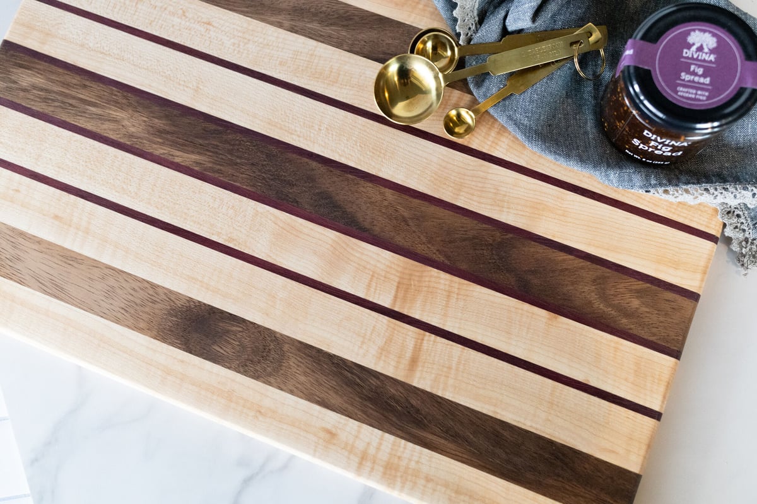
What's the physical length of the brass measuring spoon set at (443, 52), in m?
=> 0.130 meters.
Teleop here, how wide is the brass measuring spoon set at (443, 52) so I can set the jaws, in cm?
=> Best guess: 5.6 centimeters.
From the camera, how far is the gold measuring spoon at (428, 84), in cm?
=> The gold measuring spoon at (428, 84) sits about 44.0 centimeters away.
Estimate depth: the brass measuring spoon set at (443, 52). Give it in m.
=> It's roughly 0.453 meters from the lens.
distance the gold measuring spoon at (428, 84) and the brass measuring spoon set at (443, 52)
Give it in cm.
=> Straight line: 2.6 centimeters.
